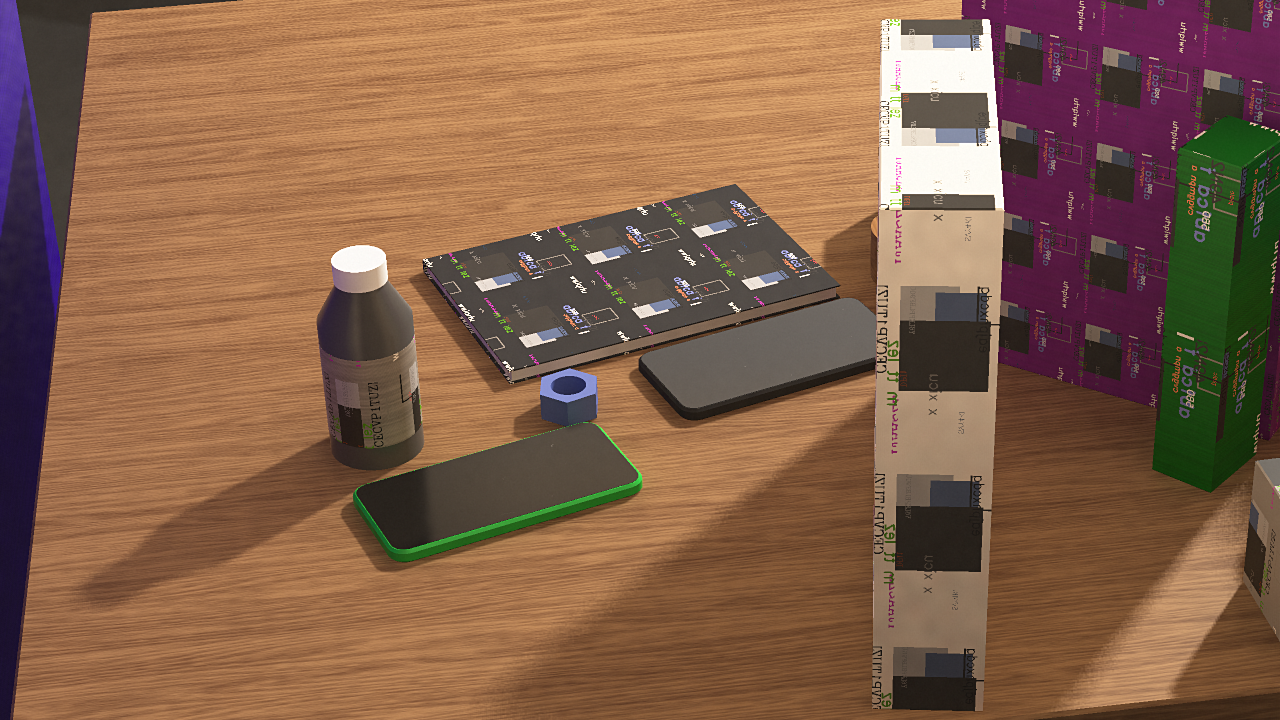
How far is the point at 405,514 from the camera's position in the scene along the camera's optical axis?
1.446 meters

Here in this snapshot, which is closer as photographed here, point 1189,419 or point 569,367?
point 1189,419

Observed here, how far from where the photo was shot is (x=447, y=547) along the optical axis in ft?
4.684

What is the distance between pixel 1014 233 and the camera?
1522mm

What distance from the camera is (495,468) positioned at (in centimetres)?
148.1

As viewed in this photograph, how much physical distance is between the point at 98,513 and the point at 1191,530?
1.955 feet

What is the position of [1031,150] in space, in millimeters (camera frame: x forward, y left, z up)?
(1489, -219, 117)

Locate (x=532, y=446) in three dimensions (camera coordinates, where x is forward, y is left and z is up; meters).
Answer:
(1.499, 0.060, -0.049)

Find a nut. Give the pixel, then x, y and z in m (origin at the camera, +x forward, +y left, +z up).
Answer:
(568, 397), at (1.525, 0.041, -0.021)

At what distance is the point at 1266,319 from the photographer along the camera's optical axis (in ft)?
4.694

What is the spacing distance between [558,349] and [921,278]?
445mm

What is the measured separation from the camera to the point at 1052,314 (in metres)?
1.534

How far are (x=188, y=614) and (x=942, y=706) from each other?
395 mm

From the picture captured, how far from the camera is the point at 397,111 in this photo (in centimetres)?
188.4

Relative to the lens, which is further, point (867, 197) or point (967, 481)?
point (867, 197)

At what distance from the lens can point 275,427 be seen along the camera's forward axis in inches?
60.63

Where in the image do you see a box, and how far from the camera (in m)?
(1218, 302), 1.392 m

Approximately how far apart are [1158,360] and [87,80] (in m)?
0.848

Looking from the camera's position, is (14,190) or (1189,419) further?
(14,190)
